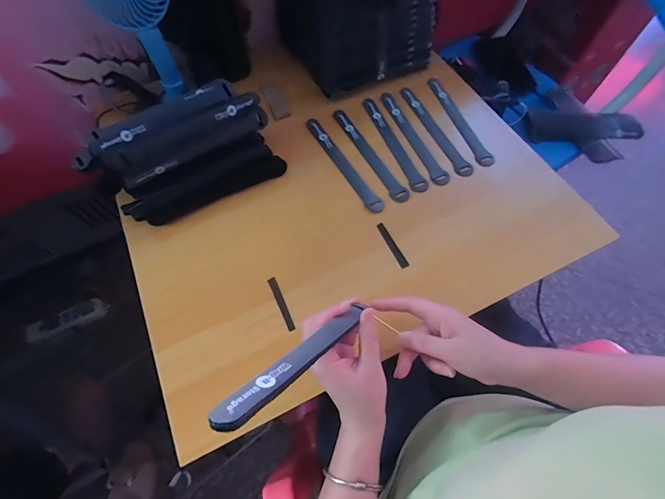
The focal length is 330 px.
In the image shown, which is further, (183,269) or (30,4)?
(30,4)

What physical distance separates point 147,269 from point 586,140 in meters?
0.883

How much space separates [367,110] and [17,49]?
0.568 m

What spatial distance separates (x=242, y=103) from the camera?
1.538 ft

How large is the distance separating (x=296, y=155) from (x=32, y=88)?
48.2 cm

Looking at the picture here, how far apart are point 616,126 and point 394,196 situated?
657 mm

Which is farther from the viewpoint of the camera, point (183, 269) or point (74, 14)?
point (74, 14)

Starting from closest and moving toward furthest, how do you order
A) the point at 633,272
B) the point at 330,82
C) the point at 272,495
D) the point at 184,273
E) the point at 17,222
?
the point at 272,495
the point at 184,273
the point at 330,82
the point at 17,222
the point at 633,272

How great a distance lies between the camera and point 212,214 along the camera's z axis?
0.483 meters

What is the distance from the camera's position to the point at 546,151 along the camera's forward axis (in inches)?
29.93

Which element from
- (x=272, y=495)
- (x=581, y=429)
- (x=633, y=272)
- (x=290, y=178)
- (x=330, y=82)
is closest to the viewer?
(x=581, y=429)

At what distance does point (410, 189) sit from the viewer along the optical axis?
48.9 cm

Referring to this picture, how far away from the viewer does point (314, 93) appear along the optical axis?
23.61 inches

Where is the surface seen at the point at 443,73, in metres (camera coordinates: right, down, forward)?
(0.210, -0.331, 0.627)

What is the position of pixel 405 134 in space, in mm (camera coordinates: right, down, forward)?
(117, -186, 540)

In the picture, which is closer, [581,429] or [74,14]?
[581,429]

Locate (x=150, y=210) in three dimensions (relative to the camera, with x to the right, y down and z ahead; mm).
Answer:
(-249, -53, 456)

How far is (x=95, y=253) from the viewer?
37.49 inches

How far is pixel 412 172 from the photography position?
0.503 m

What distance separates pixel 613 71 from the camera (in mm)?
1370

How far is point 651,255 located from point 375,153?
1.466 meters

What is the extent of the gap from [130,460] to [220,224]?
2.065ft

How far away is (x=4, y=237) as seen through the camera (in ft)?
3.188
